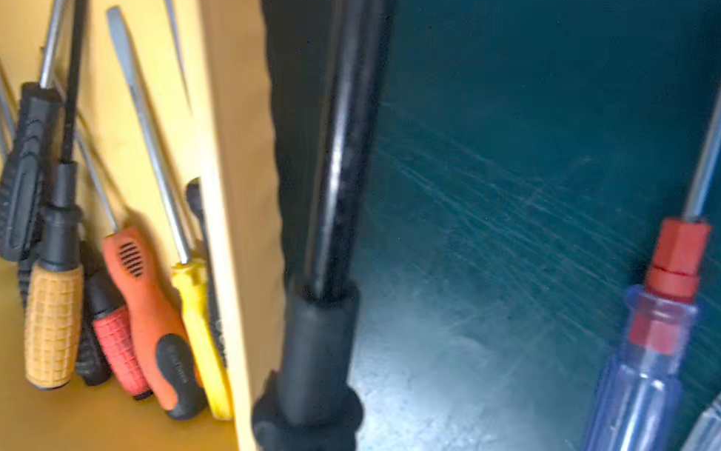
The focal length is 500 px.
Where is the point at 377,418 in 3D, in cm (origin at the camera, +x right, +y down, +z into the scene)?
(0.6, 7.4, 20.4)

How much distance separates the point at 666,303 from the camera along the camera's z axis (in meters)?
0.163

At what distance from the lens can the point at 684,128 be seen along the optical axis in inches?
6.86

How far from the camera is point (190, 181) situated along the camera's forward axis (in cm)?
18.9

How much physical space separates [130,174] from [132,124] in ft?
0.062

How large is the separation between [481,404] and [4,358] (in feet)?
0.684

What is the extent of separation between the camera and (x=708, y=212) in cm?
17.5

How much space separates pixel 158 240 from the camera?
19.8cm

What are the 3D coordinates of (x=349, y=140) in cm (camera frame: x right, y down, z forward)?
(-0.2, -1.0, 6.3)

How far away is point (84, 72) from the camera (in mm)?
187

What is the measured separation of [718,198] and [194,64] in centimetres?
15.9

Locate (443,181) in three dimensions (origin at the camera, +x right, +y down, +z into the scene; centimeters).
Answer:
(2.7, -1.4, 18.9)

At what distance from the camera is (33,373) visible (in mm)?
192

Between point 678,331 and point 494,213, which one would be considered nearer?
point 678,331

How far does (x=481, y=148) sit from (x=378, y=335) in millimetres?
74

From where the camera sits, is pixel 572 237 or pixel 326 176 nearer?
pixel 326 176

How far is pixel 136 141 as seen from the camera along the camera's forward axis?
190 mm

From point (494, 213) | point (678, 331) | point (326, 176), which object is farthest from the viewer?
point (494, 213)

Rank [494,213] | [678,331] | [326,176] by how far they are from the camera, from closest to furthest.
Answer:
[326,176] → [678,331] → [494,213]

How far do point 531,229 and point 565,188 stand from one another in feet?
0.052

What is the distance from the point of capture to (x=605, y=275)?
18.1cm

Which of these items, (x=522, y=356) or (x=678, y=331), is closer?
(x=678, y=331)

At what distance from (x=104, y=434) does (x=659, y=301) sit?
20.7 centimetres
